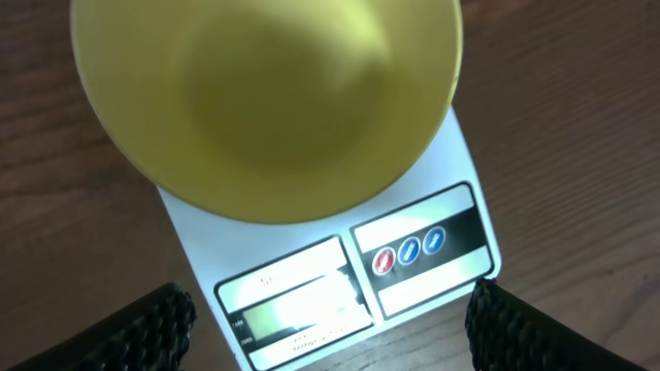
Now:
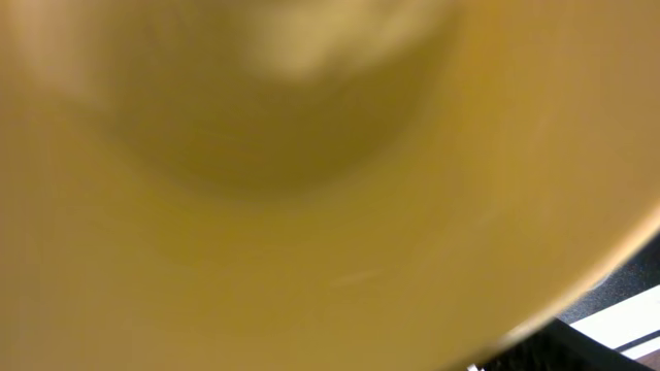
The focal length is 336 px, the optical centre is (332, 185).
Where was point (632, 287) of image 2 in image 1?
[452, 254]
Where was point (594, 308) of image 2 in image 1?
[433, 265]
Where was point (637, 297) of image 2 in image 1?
[454, 261]
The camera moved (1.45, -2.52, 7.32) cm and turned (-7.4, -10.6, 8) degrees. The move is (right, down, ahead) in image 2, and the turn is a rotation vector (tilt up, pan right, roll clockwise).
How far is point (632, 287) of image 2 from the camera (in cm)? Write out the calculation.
Same point in image 1: (452, 254)
Lens distortion: small
With the camera's turn undone = (452, 254) rotated by (7.4, 10.6, -8) degrees = (532, 191)
Shift in x = 532 - 632 = -100 px
Pixels from centre = 532 - 332 = 200 px
Depth = (focal length * move right - pixels from centre * move ahead) / shift = (336 * 1.45 - 200 * 7.32) / (-100) = (487.2 - 1464) / (-100) = -976.8 / (-100) = 9.8 cm
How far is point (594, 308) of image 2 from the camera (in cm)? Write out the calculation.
Same point in image 1: (433, 265)
Lens distortion: small
With the camera's turn undone = (433, 265) rotated by (7.4, 10.6, -8) degrees = (511, 205)
Shift in y = 205 - 308 = -103 px
Pixels from centre = 205 - 185 = 20 px
Depth = (focal length * move down - pixels from centre * move ahead) / shift = (336 * (-2.52) - 20 * 7.32) / (-103) = (-846.72 - 146.4) / (-103) = -993.12 / (-103) = 9.6 cm
